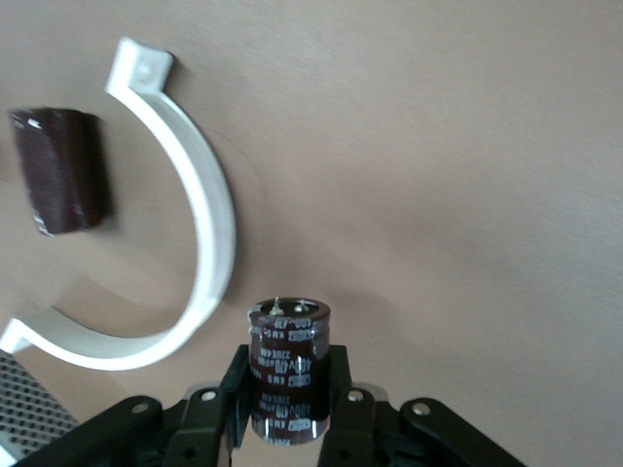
closer to camera: the surface at (206, 225) or the electrolytic capacitor near (286, 365)? -> The electrolytic capacitor near (286, 365).
Going by depth from the camera, is the surface at (539, 65) the nearer one relative to the surface at (220, 192)? (yes/no) -> Yes.
How far away does the surface at (475, 390) sit from the point where this was shot? -> 193 mm.
Which one is more distant from the lens: the surface at (121, 348) or the surface at (194, 411)? -> The surface at (121, 348).
How far away from the viewer does the surface at (9, 273) sit? -> 240 mm.
Tell me how far it is between the electrolytic capacitor near (286, 365) and the surface at (475, 390). -> 118 mm.
